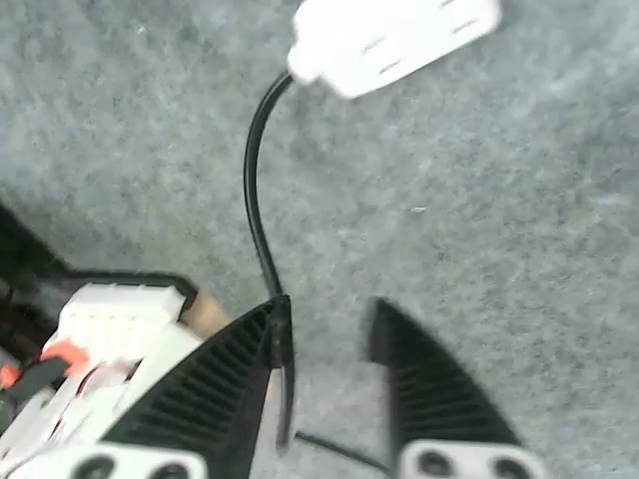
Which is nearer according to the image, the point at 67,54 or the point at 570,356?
the point at 67,54

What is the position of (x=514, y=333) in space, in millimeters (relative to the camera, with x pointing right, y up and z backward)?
(84, -43, -205)

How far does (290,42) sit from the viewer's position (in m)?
0.148

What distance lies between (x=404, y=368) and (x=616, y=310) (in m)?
0.137

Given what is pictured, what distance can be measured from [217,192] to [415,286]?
0.094 meters

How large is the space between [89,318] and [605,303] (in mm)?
236

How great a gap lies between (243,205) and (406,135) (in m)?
0.073

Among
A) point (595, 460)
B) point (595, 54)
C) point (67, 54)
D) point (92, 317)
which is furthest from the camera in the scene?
point (595, 460)

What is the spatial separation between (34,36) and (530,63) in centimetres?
17.0

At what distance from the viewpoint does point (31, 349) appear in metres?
0.249

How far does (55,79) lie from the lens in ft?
0.551

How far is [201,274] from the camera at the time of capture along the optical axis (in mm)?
215

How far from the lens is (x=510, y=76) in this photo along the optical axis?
0.144 meters

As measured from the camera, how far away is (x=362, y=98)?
15.5 cm

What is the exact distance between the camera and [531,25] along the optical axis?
0.444 feet

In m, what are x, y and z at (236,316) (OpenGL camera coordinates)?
(-0.048, -0.039, -0.230)

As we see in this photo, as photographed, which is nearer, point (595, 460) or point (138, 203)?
point (138, 203)

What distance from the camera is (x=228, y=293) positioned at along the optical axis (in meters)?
0.220

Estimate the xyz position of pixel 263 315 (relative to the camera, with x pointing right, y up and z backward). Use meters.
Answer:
(-0.018, -0.020, -0.118)

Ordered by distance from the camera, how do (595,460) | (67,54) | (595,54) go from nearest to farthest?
(595,54) → (67,54) → (595,460)

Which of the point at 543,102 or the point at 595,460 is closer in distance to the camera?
the point at 543,102

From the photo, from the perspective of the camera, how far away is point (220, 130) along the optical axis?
0.170 m

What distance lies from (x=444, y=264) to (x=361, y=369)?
79 millimetres
